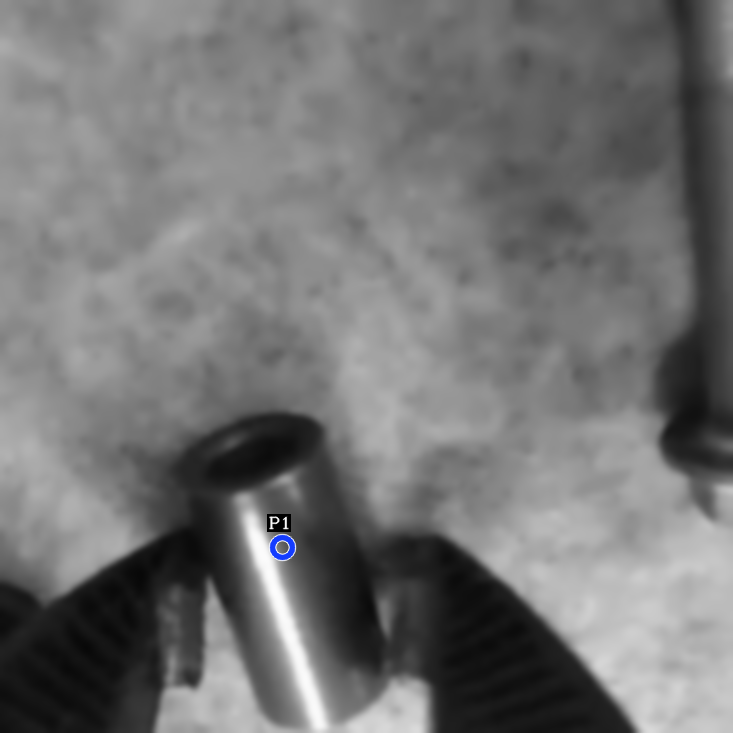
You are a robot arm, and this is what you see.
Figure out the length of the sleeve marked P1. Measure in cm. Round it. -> End to end, the sleeve marked P1 spans about 4 cm.
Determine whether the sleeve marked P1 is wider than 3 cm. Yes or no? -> no
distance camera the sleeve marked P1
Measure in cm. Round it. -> The distance between the camera and the sleeve marked P1 comes out to 10 cm.
